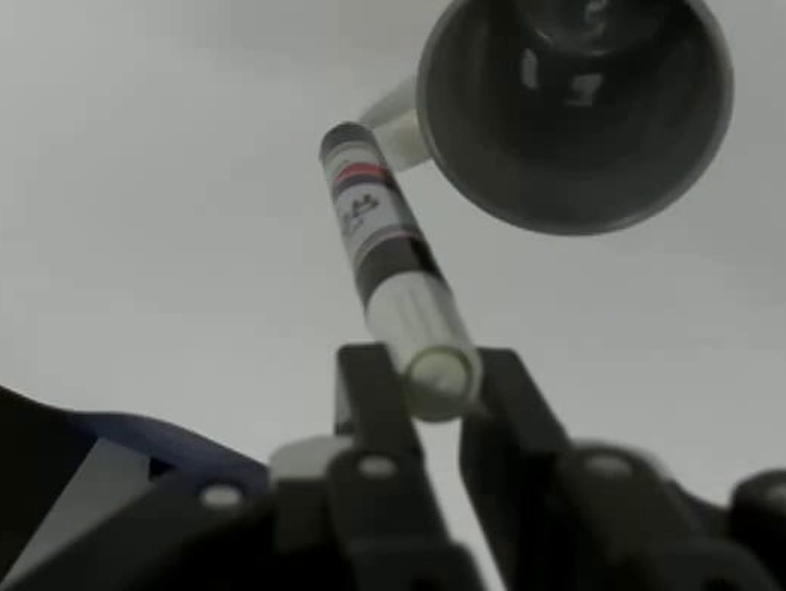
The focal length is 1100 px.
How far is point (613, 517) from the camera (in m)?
0.117
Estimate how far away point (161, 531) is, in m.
0.114
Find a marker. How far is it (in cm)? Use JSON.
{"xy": [414, 321], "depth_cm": 17.4}
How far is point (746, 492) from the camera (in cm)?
12.3
